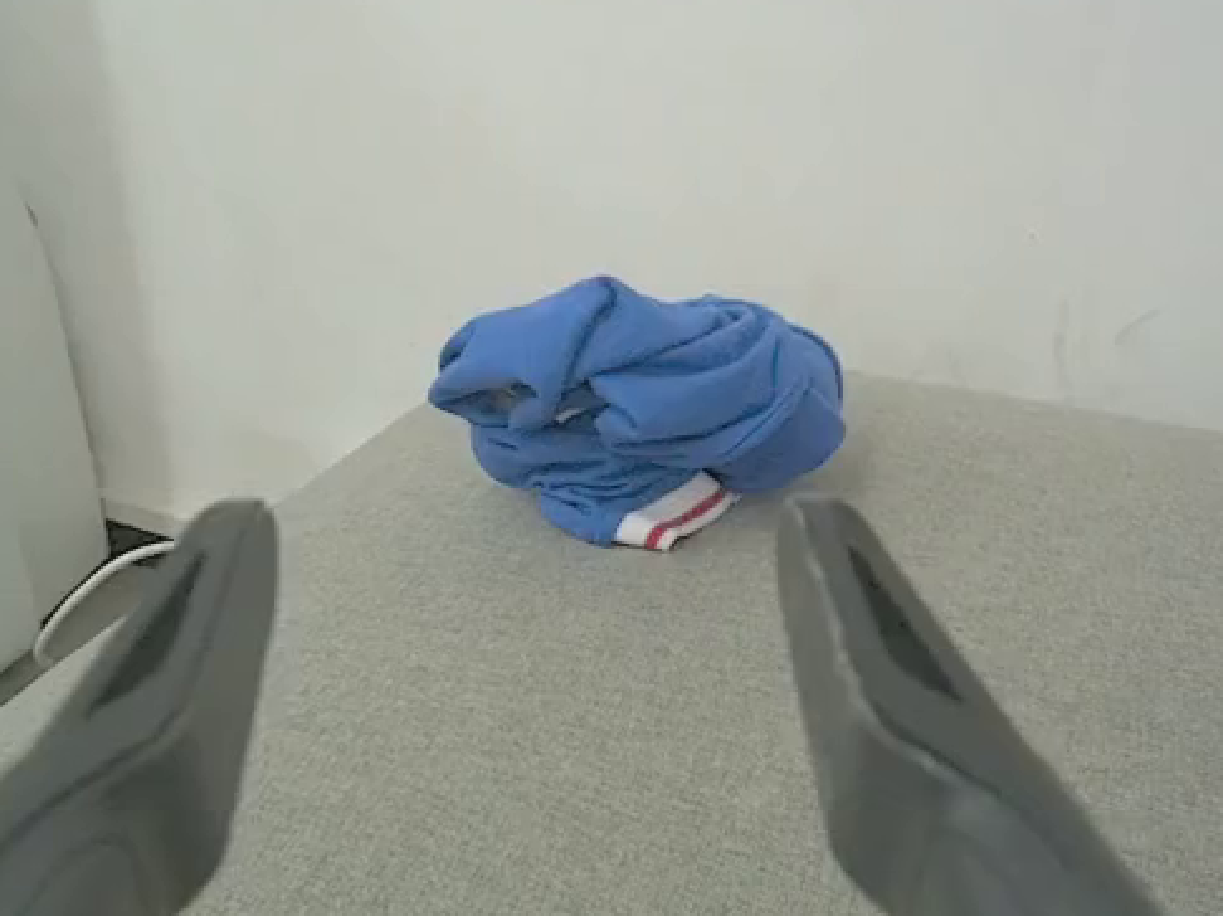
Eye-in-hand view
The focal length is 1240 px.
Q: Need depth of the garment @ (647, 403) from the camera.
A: about 40.8 centimeters
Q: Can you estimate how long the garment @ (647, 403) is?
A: about 14.4 centimeters
